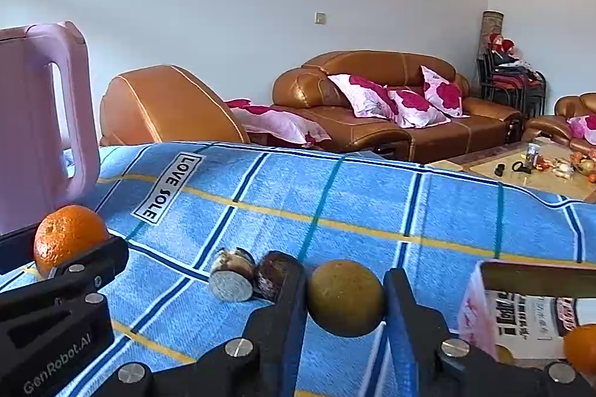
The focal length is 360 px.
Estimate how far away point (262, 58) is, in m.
2.360
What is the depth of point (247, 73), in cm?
232.5
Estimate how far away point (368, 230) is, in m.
0.299
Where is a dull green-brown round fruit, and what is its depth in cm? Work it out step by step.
Pixel: (345, 293)
Endpoints: (345, 260), (345, 337)
Span in pixels = 337 - 260 = 77 px
Actual span ≈ 2.5 cm
Distance from the camera = focal length * actual span / span in pixels = 360 * 2.5 / 77 = 11.7 cm
